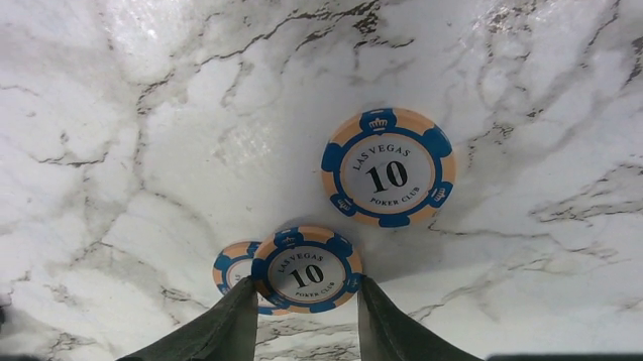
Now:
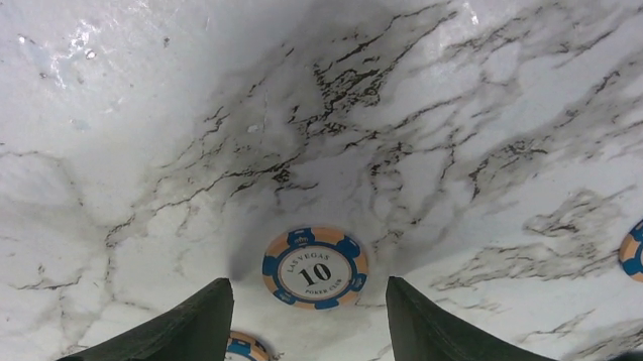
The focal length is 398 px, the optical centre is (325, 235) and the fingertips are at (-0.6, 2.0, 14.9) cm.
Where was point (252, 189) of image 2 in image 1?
[326, 41]
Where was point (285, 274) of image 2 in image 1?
[349, 175]
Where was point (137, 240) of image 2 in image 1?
[175, 107]
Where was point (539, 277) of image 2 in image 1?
out of view
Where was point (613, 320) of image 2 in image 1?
out of view
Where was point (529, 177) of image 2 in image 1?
out of view
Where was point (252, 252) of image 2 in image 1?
[314, 139]
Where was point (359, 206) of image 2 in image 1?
[461, 83]
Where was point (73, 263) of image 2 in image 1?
[99, 134]
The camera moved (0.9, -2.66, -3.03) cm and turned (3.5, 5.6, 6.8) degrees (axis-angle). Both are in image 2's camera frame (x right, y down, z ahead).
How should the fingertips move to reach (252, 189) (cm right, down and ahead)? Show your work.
In image 1: (326, 41)
Lens distortion: small
With the camera's turn undone = (326, 41) rotated by (-3.5, -5.6, -6.8) degrees = (266, 72)
Disparity in y = 72 - 189 = -117 px
Pixels from centre = 72 - 235 = -163 px
Depth = (focal length * move down - pixels from centre * move ahead) / disparity = (398 * (-2.66) - (-163) * (-3.03)) / (-117) = (-1058.68 - 493.89) / (-117) = -1552.57 / (-117) = 13.3 cm
Right of the camera = (x - centre x) * depth / focal length = (252 - 325) * 13.3 / 398 = -2.4 cm
Down from the camera = (y - centre y) * depth / focal length = (189 - 235) * 13.3 / 398 = -1.5 cm
Offset = (right, down, depth) - fingertips = (-2.4, -1.5, 13.3) - (-0.6, 2.0, 14.9) = (-1.8, -3.5, -1.6) cm
Would closing now pinch that exact spot? no
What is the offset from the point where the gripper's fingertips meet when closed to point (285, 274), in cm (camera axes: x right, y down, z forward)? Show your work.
In image 1: (349, 175)
Lens distortion: small
With the camera's turn undone = (349, 175) rotated by (-3.5, -5.6, -6.8) degrees = (304, 200)
Disparity in y = 200 - 274 = -74 px
Pixels from centre = 200 - 235 = -35 px
Depth = (focal length * move down - pixels from centre * move ahead) / disparity = (398 * (-2.66) - (-35) * (-3.03)) / (-74) = (-1058.68 - 106.05) / (-74) = -1164.73 / (-74) = 15.7 cm
Right of the camera = (x - centre x) * depth / focal length = (285 - 325) * 15.7 / 398 = -1.6 cm
Down from the camera = (y - centre y) * depth / focal length = (274 - 235) * 15.7 / 398 = 1.5 cm
Offset = (right, down, depth) - fingertips = (-1.6, 1.5, 15.7) - (-0.6, 2.0, 14.9) = (-1.0, -0.5, 0.8) cm
Would closing now pinch that exact spot? maybe
